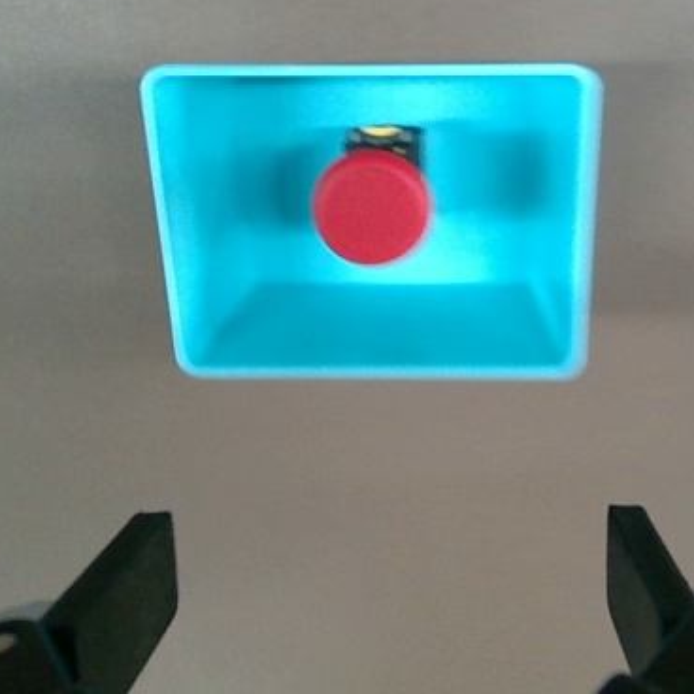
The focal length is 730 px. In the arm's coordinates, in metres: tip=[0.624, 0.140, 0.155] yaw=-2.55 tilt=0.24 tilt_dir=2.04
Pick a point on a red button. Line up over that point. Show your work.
Red button: at (370, 198)
Going straight down, the gripper lands at: (427, 276)
Gap right in the picture ≈ -0.012 m
Gap up in the picture ≈ 0.055 m
Picture right, in the arm's axes = (cos(yaw), sin(yaw)) = (cos(-2.55), sin(-2.55)) = (-0.830, -0.558)
Picture up, in the arm's axes = (-sin(yaw), cos(yaw)) = (0.558, -0.830)
Move = gap right × picture right + gap up × picture up = -0.012 × (-0.830, -0.558) + 0.055 × (0.558, -0.830) = (0.041, -0.039) m
New position = tip + move = (0.624, 0.140) + (0.041, -0.039) = (0.665, 0.101) m
Length of the move = √(0.041² + (-0.039)²) = 0.057 m
Lined up to begin with (within 0.02 m)? 0.057 ≥ 0.02, so no
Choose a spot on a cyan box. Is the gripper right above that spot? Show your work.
Cyan box: at (487, 298)
Going straight down, the gripper lands at: (427, 276)
Gap right in the picture ≈ 0.026 m
Gap up in the picture ≈ -0.006 m
Picture right, in the arm's axes = (cos(yaw), sin(yaw)) = (cos(-2.55), sin(-2.55)) = (-0.830, -0.558)
Picture up, in the arm's axes = (-sin(yaw), cos(yaw)) = (0.558, -0.830)
Move = gap right × picture right + gap up × picture up = 0.026 × (-0.830, -0.558) + (-0.006) × (0.558, -0.830) = (-0.025, -0.010) m
New position = tip + move = (0.624, 0.140) + (-0.025, -0.010) = (0.599, 0.130) m
Length of the move = √((-0.025)² + (-0.010)²) = 0.027 m
Lined up (within 0.02 m)? 0.027 ≥ 0.02, so no
